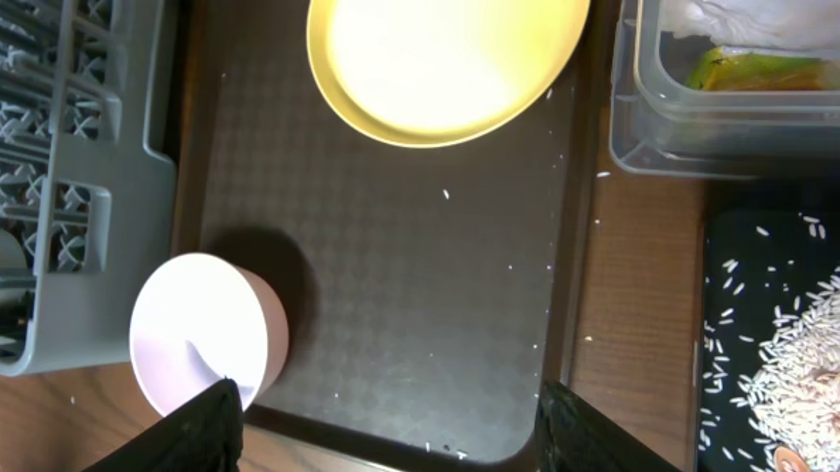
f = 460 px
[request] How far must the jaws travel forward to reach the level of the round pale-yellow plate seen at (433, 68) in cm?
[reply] 26.1
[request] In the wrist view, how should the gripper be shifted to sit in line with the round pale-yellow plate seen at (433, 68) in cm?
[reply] 3.2 to the right / 5.6 up
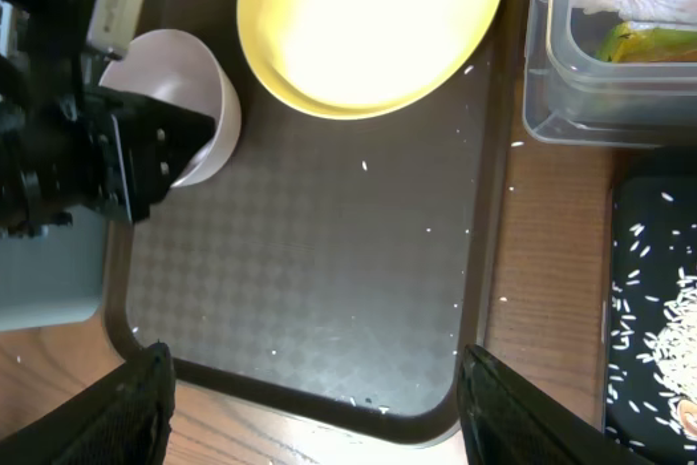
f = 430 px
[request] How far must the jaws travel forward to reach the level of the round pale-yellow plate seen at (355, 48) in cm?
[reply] 26.0
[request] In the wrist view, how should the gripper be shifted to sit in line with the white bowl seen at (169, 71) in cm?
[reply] 12.0 to the left / 3.9 up
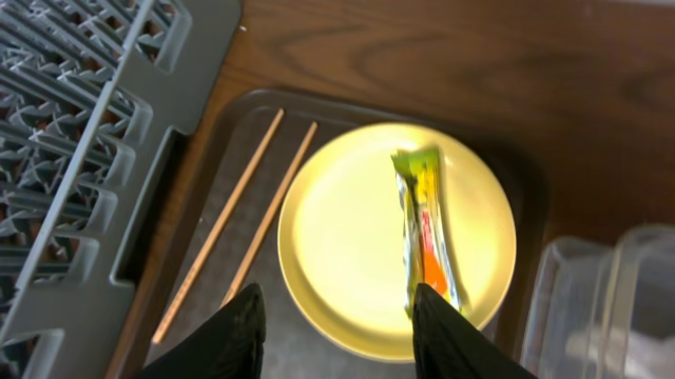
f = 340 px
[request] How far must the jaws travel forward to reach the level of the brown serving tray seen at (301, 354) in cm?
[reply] 12.8
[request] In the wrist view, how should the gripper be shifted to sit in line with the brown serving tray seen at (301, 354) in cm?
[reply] 2.8 to the left / 17.1 down
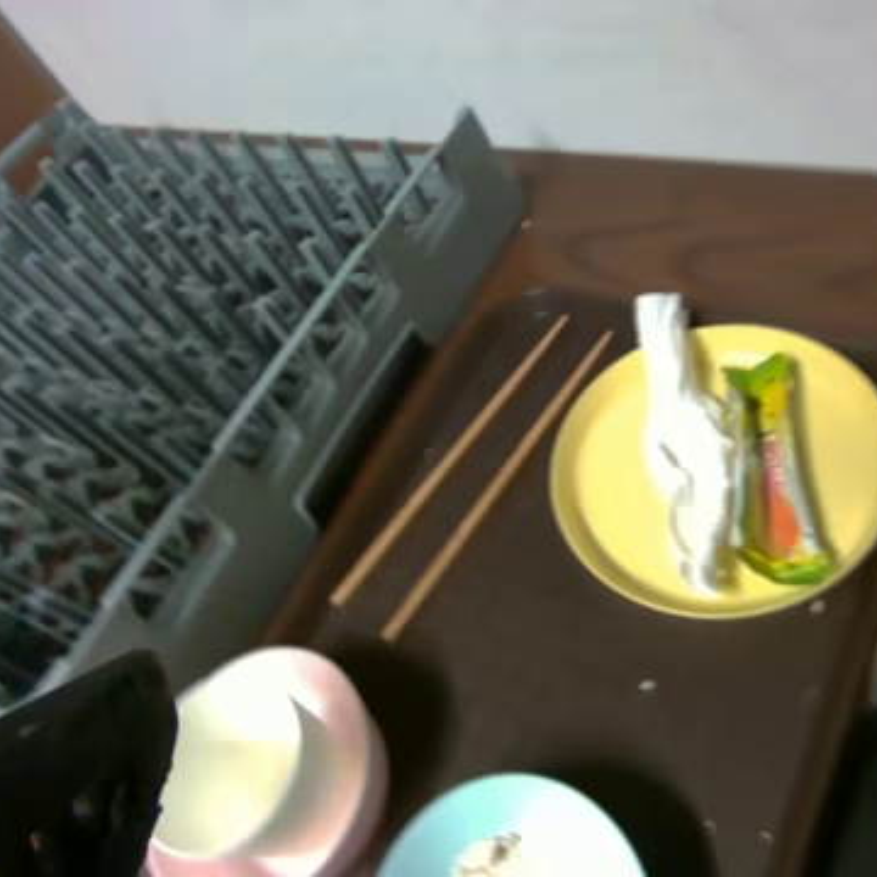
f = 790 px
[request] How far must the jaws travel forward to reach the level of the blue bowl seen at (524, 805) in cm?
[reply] 17.2
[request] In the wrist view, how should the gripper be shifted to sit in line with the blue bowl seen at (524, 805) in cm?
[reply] 1.3 to the left / 21.6 down
